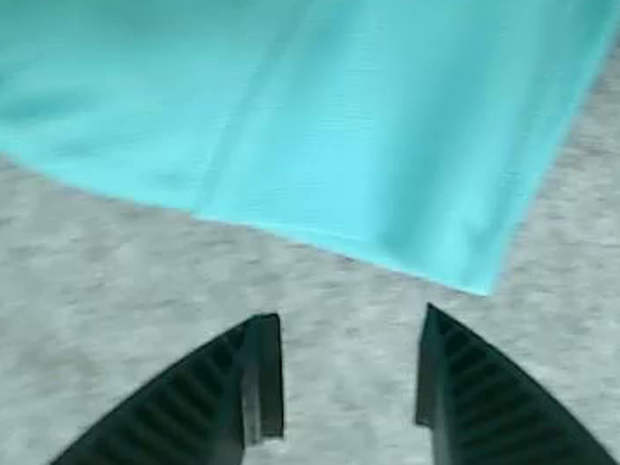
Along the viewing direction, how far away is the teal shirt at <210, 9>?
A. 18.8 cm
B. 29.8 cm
A. 18.8 cm
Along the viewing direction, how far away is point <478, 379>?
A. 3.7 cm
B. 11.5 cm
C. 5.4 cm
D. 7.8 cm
B. 11.5 cm
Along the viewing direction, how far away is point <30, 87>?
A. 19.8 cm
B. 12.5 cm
A. 19.8 cm
